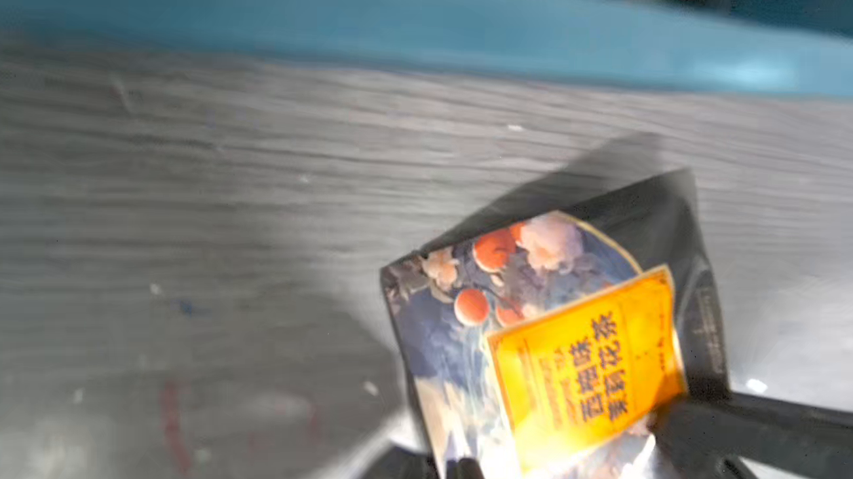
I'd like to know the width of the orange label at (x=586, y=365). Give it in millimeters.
33 mm
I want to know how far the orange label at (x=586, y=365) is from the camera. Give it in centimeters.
10.2 cm
